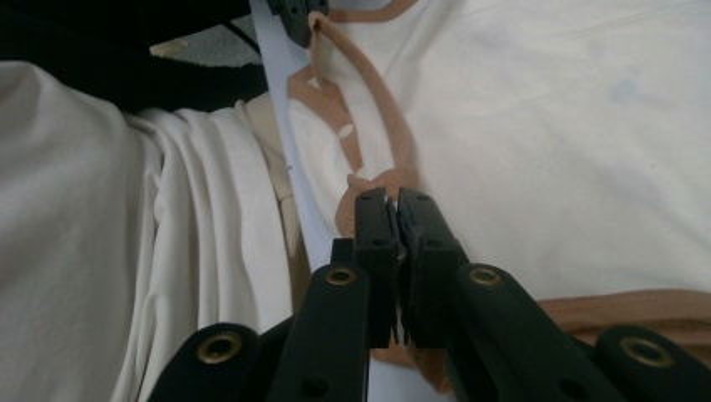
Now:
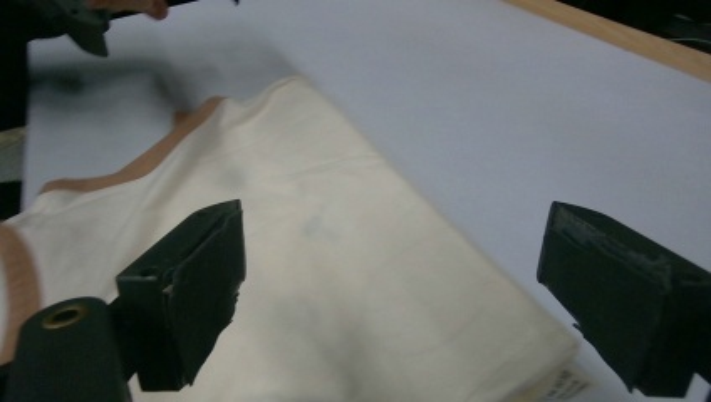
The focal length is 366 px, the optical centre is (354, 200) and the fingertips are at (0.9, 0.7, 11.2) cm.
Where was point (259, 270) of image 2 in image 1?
[563, 134]
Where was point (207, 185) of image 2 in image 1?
[463, 41]
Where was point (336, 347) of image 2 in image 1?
[700, 228]
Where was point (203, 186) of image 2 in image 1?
[460, 42]
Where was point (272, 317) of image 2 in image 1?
[598, 185]
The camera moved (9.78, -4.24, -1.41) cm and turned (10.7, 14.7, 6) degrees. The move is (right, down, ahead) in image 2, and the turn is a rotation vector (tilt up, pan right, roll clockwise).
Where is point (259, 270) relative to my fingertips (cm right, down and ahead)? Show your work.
Match in image 1: (563, 134)
Lens distortion: small
With the camera's turn undone = (563, 134) rotated by (-10.7, -14.7, -6) degrees = (446, 192)
Shift in x = 446 − 259 = 187 px
Pixels from centre = 446 − 354 = 92 px
Depth = (focal length × move right − pixels from centre × move ahead) ÷ shift = (366 × 9.78 − 92 × (-1.41)) ÷ 187 = (3579.48 − (-129.72)) ÷ 187 = 3709.2 ÷ 187 = 19.8 cm
Right of the camera = (x − centre x) × depth ÷ focal length = (259 − 354) × 19.8 ÷ 366 = -5.1 cm
Down from the camera = (y − centre y) × depth ÷ focal length = (270 − 200) × 19.8 ÷ 366 = 3.8 cm
From the fingertips = (right, down, depth) − fingertips = (-5.1, 3.8, 19.8) − (0.9, 0.7, 11.2) = (-6.0, 3.1, 8.6) cm
Is that point where the fingertips would close? no
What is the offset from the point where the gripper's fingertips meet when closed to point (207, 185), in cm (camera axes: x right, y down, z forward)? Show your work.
Match in image 1: (463, 41)
Lens distortion: small
With the camera's turn undone = (463, 41) rotated by (-10.7, -14.7, -6) degrees = (350, 116)
Shift in x = 350 − 207 = 143 px
Pixels from centre = 350 − 354 = -4 px
Depth = (focal length × move right − pixels from centre × move ahead) ÷ shift = (366 × 9.78 − (-4) × (-1.41)) ÷ 143 = (3579.48 − 5.64) ÷ 143 = 3573.84 ÷ 143 = 25.0 cm
Right of the camera = (x − centre x) × depth ÷ focal length = (207 − 354) × 25.0 ÷ 366 = -10.0 cm
Down from the camera = (y − centre y) × depth ÷ focal length = (185 − 200) × 25.0 ÷ 366 = -1.0 cm
From the fingertips = (right, down, depth) − fingertips = (-10.0, -1.0, 25.0) − (0.9, 0.7, 11.2) = (-10.9, -1.7, 13.8) cm
Is that point where the fingertips would close? no
